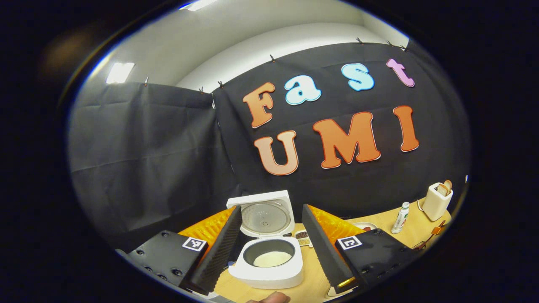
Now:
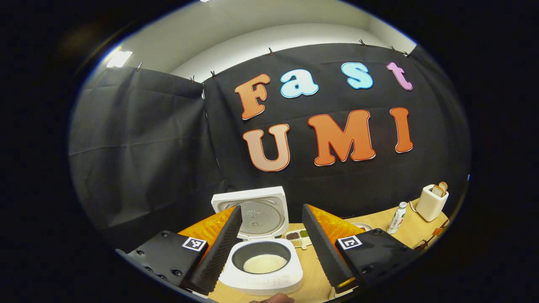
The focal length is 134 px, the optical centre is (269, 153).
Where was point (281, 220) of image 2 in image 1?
[287, 220]
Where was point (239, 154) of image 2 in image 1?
[252, 160]
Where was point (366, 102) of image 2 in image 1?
[368, 104]
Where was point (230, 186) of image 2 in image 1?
[245, 190]
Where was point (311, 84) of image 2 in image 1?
[314, 90]
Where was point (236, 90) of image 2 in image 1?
[243, 99]
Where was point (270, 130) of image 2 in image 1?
[278, 137]
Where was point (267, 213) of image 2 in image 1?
[275, 213]
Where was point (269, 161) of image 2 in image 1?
[279, 166]
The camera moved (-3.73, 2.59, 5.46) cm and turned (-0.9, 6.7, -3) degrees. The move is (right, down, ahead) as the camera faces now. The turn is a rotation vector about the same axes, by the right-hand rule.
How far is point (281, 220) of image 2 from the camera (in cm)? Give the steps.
Same point in image 1: (287, 220)
Lens distortion: too large to triangulate
Depth ≈ 40.1 cm
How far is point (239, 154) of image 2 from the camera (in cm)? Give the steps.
Same point in image 1: (252, 160)
Lens distortion: small
With the camera's turn undone = (252, 160) rotated by (0.9, -6.7, 3) degrees = (235, 157)
Disparity in x = 235 - 239 = -4 px, too small to triangulate
Depth ≈ 97.7 cm
